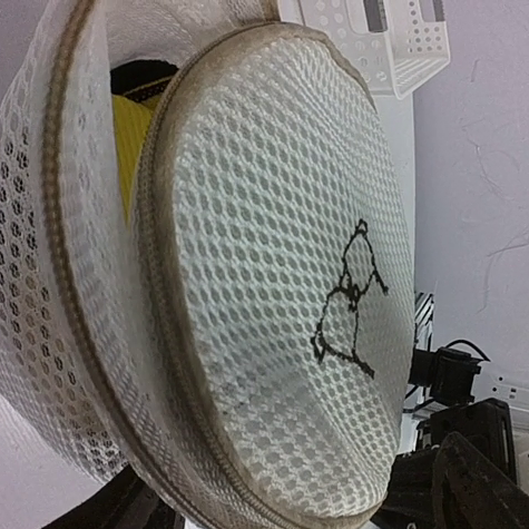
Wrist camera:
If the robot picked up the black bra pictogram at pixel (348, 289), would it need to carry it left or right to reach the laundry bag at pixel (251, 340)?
left
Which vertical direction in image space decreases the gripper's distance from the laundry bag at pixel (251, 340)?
up
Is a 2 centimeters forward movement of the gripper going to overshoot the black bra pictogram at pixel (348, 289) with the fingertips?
no
